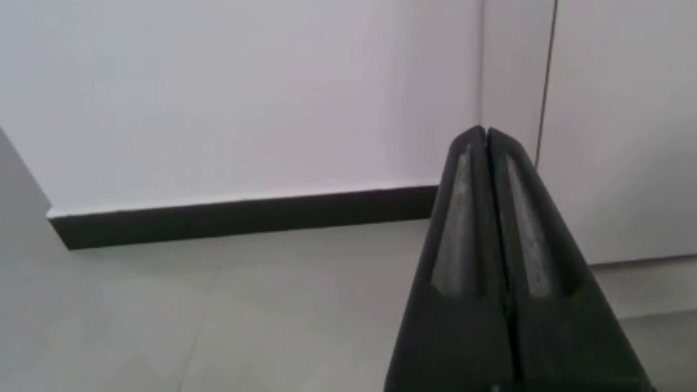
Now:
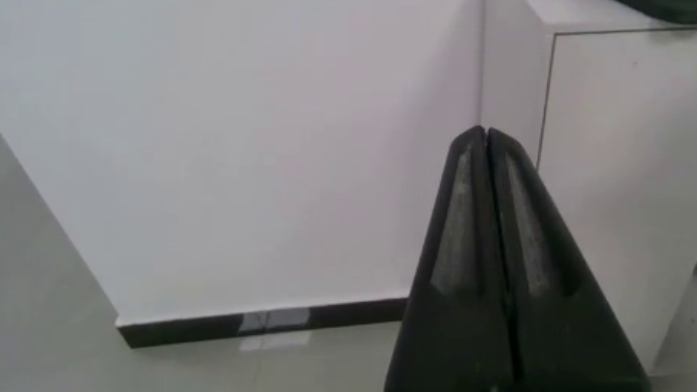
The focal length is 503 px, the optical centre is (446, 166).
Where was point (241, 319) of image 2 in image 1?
[199, 213]
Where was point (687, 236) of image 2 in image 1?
out of view
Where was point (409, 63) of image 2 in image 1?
out of view
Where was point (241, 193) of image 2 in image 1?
[185, 27]
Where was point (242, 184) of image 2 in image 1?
[186, 13]
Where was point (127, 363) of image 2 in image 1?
[63, 268]
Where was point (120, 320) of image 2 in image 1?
[53, 211]
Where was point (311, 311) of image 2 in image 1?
[285, 205]
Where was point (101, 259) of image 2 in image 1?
[17, 124]
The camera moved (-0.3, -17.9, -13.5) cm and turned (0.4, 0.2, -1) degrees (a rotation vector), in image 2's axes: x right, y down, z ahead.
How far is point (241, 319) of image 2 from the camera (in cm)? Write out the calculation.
Same point in image 1: (199, 213)
Lens distortion: small
Without the rotation = (199, 213) rotated by (-0.4, -0.2, 1) degrees = (196, 212)
Shift in y = 212 - 319 = -107 px
Pixels from centre = 212 - 166 = 46 px
Depth = (focal length * move down - pixels from centre * move ahead) / shift = (503 * (-17.9) - 46 * (-13.5)) / (-107) = (-9003.7 - (-621)) / (-107) = -8382.7 / (-107) = 78.3 cm
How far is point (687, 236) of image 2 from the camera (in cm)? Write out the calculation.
Same point in image 1: out of view, so can't triangulate
Estimated depth ~ 51.0 cm
